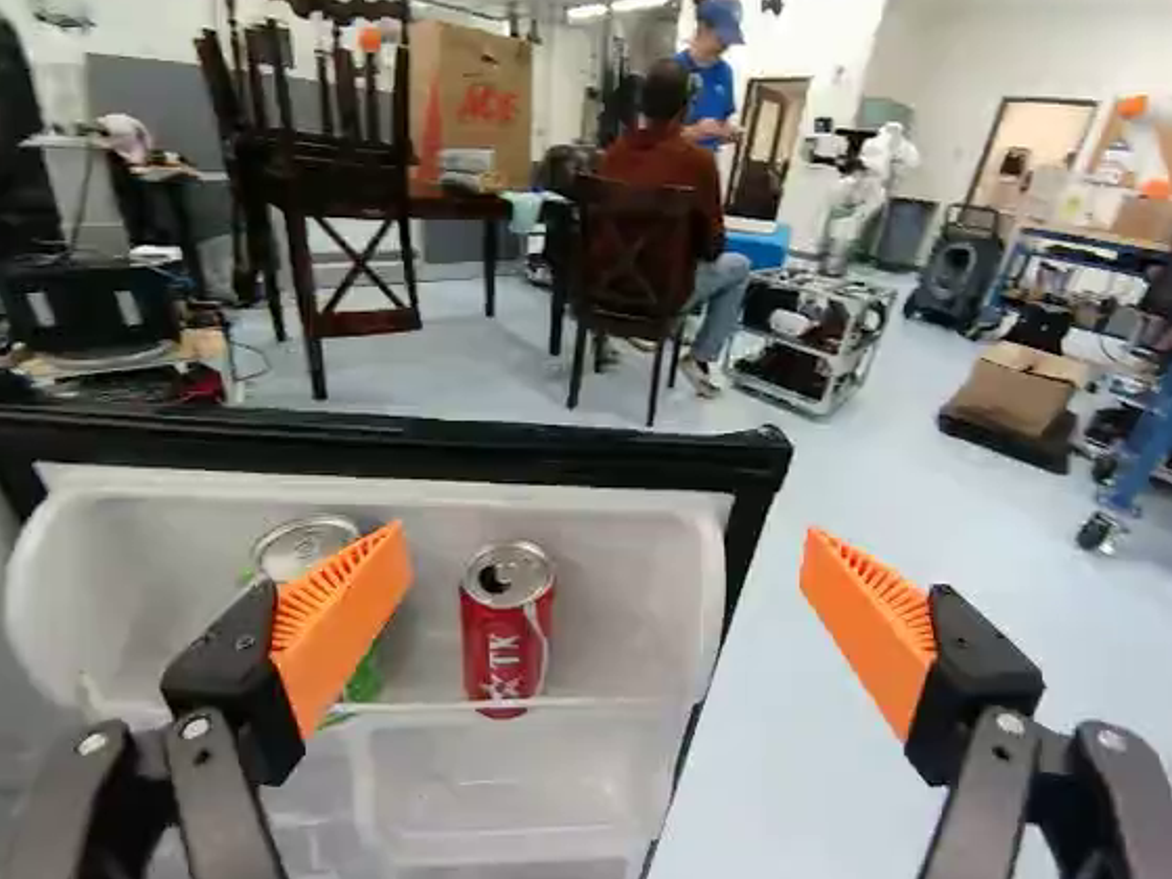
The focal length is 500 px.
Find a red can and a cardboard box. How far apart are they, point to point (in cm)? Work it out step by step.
Red can: at (509, 626), depth ~ 27.6 cm
Cardboard box: at (1020, 394), depth ~ 223.9 cm
Gap in the image plane ~ 191.7 cm
Depth gap = 223.9 - 27.6 = 196.3 cm
Distance = sqrt(gap in the image plane**2 + depth gap**2) = sqrt(191.7**2 + 196.3**2) = 274.4 cm
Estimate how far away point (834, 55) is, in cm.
609.8
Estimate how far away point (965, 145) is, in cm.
602.8
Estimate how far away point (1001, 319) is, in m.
3.982
